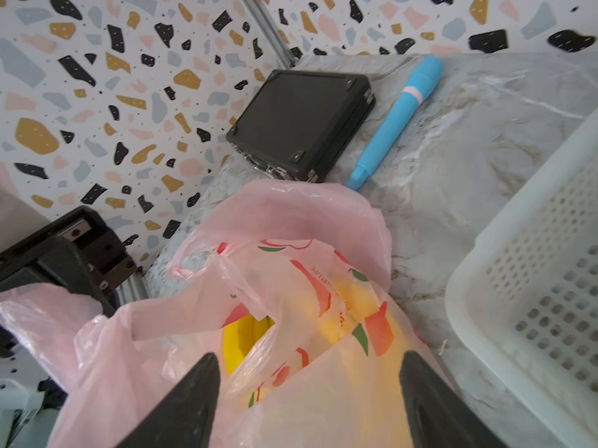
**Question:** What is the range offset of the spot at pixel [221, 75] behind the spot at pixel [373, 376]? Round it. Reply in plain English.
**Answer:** Compared with the spot at pixel [373, 376], the spot at pixel [221, 75] is farther from the lens by 0.47 m.

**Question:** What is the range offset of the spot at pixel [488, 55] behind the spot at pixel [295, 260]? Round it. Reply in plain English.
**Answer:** Compared with the spot at pixel [295, 260], the spot at pixel [488, 55] is farther from the lens by 0.12 m.

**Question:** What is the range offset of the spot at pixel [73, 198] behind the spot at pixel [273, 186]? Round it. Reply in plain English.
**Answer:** Compared with the spot at pixel [273, 186], the spot at pixel [73, 198] is farther from the lens by 0.24 m.

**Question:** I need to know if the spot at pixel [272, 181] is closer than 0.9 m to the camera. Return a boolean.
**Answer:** true

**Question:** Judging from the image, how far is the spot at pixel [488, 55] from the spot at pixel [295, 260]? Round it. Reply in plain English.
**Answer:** As the crow flies, the spot at pixel [488, 55] to the spot at pixel [295, 260] is 0.43 m.

